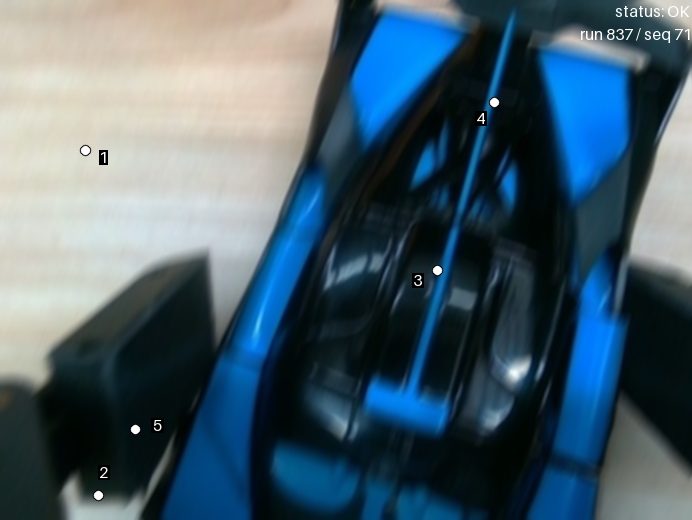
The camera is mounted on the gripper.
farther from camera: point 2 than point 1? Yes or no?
no
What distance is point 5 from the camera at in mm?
64 millimetres
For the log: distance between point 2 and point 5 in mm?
10 millimetres
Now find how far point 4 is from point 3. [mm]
31 millimetres
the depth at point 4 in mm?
79 millimetres
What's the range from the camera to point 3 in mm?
74 millimetres
